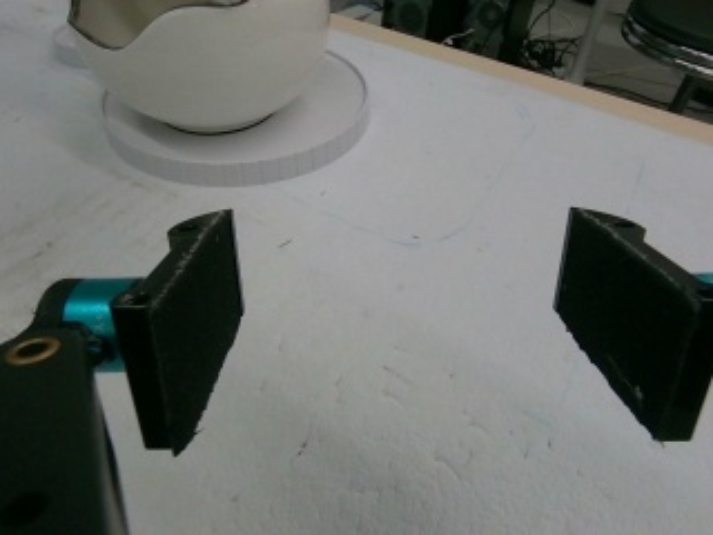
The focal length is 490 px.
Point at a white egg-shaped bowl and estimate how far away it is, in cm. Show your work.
Location: (208, 65)
Endpoints: (90, 66), (315, 66)
Span in the image = 315 - 90 = 225 px
Physical span ≈ 11.1 cm
Distance = focal length · physical span / span in the image = 490 · 11.1 / 225 = 24.2 cm
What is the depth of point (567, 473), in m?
0.165
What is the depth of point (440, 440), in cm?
17.2
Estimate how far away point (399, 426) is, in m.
0.175
